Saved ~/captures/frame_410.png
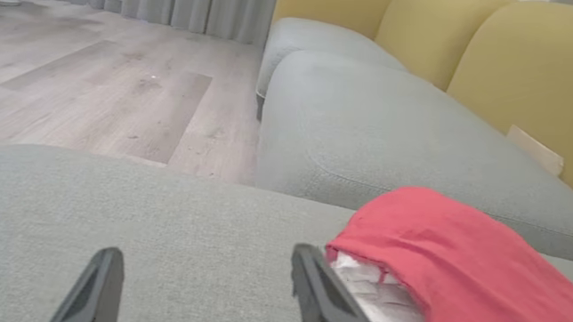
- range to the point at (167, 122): 159 cm
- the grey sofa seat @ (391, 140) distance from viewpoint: 80 cm
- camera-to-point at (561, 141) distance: 106 cm
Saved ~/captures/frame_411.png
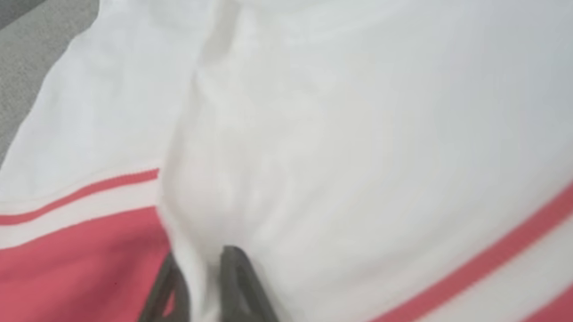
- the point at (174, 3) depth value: 16 cm
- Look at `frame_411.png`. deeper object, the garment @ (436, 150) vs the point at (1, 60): The point at (1, 60)
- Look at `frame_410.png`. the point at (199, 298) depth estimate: 27 cm
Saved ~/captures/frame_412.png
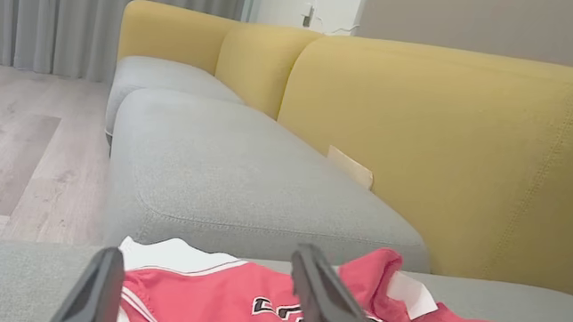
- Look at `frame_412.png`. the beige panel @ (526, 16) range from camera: 122 cm
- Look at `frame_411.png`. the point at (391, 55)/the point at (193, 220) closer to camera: The point at (193, 220)
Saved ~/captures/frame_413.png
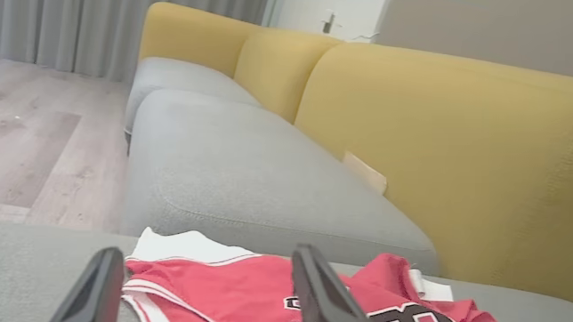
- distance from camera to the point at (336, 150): 140 cm
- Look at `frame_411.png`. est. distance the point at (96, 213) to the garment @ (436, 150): 9 cm
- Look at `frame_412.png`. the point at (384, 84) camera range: 116 cm
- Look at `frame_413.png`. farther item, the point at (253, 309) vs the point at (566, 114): The point at (566, 114)
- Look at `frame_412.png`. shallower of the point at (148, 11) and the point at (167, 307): The point at (167, 307)
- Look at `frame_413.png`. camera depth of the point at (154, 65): 229 cm
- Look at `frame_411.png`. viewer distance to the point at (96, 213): 11 cm
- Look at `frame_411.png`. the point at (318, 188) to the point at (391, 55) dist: 5 cm
